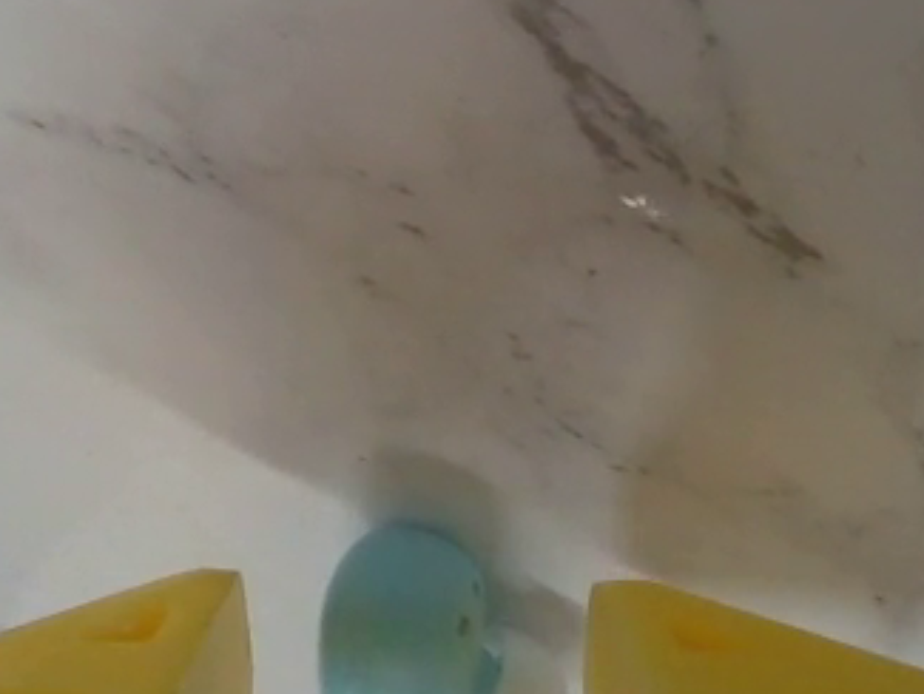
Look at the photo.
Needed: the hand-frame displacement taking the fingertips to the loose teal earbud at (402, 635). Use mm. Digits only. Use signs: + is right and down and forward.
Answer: -1, 3, 2
